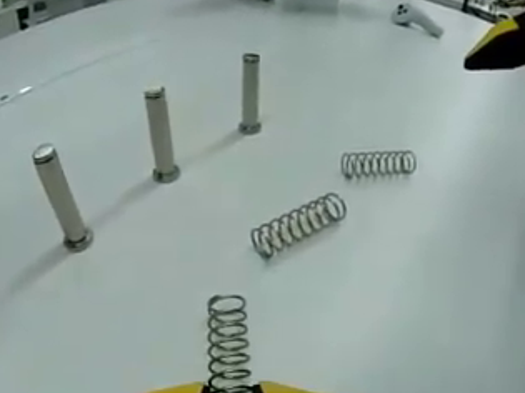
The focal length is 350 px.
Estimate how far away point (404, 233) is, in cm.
18.0
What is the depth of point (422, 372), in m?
0.123
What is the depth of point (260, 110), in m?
0.284
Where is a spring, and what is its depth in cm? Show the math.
Pixel: (232, 342)
Opposite edges: (209, 363), (249, 360)
Size in the image = √((249 − 209)² + (363 − 360)²) = 40 px
Physical size ≈ 1.6 cm
Depth = focal length × physical size / size in the image = 350 × 1.6 / 40 = 14.0 cm
